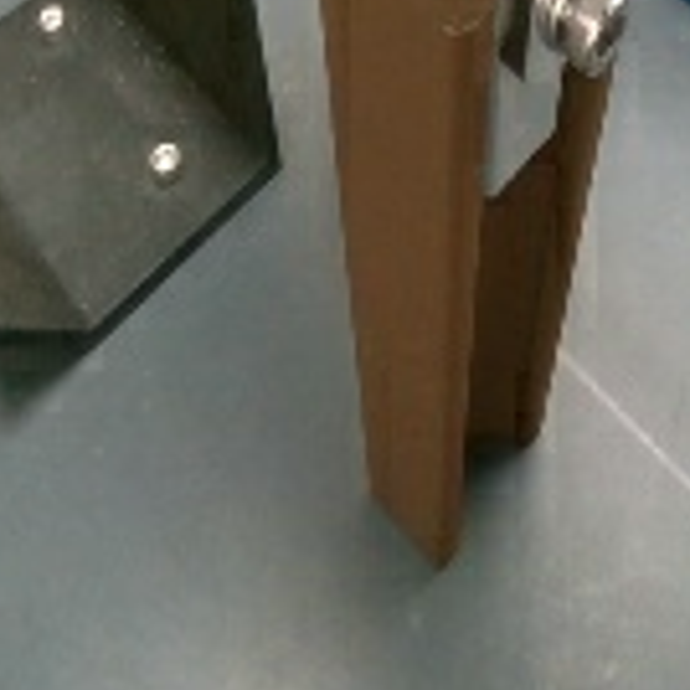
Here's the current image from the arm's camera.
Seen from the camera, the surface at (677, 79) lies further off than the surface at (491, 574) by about 6.4 cm.
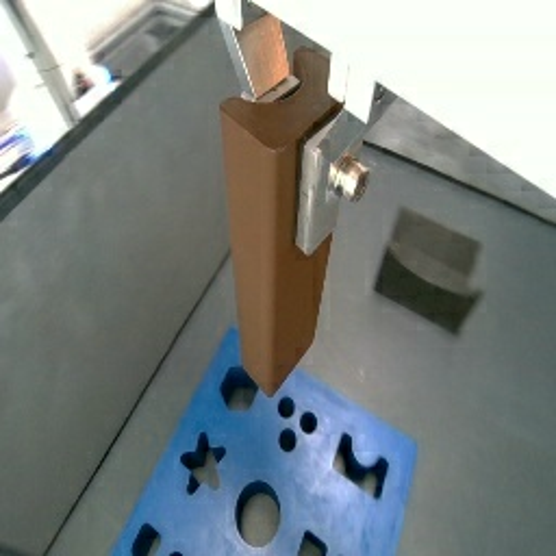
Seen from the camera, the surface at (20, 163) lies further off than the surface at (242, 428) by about 25.0 cm.
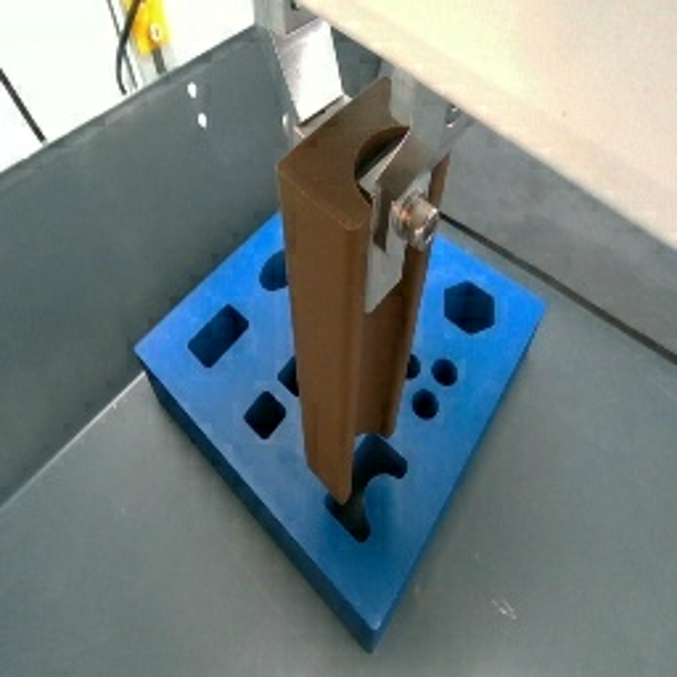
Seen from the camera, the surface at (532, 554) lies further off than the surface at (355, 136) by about 16.5 cm.
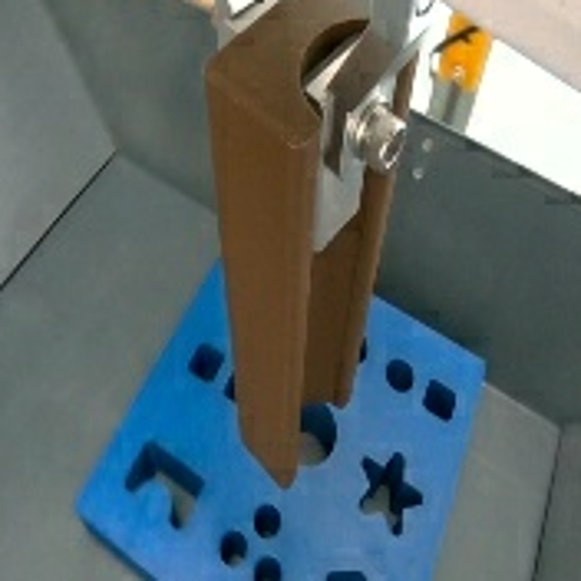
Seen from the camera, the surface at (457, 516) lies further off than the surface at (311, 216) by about 28.8 cm.
